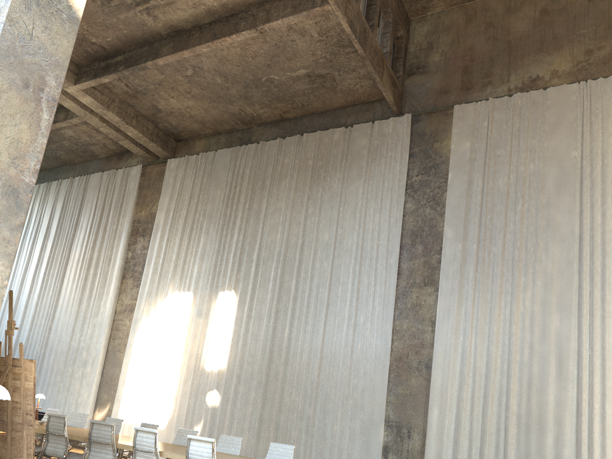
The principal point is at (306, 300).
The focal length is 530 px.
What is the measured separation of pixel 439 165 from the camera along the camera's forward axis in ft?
38.3

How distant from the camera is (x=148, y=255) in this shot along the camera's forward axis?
1524cm

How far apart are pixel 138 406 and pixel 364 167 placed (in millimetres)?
8429

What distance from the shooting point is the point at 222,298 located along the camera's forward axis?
13.5m

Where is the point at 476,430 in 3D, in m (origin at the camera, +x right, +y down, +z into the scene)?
(3.11, 2.37, 9.62)

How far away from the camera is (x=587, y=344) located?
9.17 metres

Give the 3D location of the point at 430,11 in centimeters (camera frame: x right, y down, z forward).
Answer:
(305, -709, 1290)

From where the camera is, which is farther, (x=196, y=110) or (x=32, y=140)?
(x=196, y=110)

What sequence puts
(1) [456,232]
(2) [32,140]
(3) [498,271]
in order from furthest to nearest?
(1) [456,232]
(3) [498,271]
(2) [32,140]

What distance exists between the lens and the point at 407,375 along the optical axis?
1071 cm

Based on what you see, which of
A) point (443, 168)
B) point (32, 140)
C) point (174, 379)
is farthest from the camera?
point (174, 379)

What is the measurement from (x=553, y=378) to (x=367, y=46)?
7.44 metres

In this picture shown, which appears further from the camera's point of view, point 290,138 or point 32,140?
point 290,138

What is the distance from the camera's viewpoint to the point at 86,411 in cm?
1470

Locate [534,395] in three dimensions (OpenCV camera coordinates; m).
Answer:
(4.05, 1.68, 9.32)

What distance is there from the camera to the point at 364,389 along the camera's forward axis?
35.7 feet

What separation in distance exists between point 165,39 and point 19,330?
10.8 meters

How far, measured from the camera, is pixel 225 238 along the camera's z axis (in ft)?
45.8

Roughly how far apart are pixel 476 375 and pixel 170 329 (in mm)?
7994

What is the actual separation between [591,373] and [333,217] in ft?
20.9

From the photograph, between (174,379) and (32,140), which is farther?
(174,379)

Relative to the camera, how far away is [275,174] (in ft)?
45.2

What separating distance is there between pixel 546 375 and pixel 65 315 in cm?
1370
